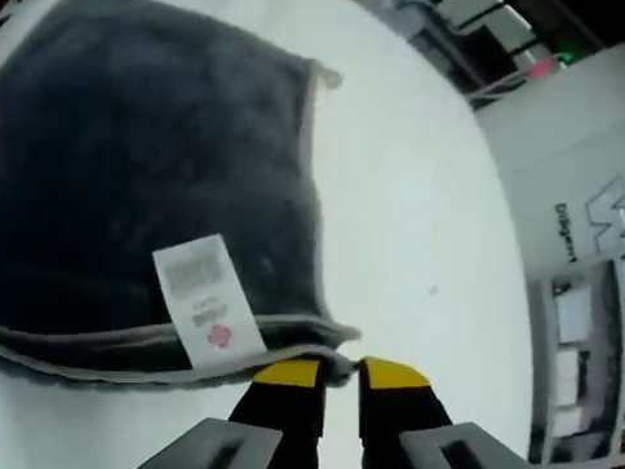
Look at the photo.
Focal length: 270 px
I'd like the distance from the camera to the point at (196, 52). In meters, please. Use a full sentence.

Relative to the camera, the point at (196, 52) sits at a depth of 0.192 m.

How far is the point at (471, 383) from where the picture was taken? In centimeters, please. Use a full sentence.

The point at (471, 383) appears at a camera distance of 31.3 cm.

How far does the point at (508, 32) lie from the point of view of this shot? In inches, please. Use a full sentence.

Relative to the camera, the point at (508, 32) sits at a depth of 84.6 in.

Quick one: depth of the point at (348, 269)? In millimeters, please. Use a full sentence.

The point at (348, 269) has a depth from the camera of 238 mm.

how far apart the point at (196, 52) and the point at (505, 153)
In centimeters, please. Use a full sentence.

A string stretched from the point at (196, 52) to the point at (505, 153) would measure 258.2 cm.

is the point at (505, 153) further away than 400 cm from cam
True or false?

false

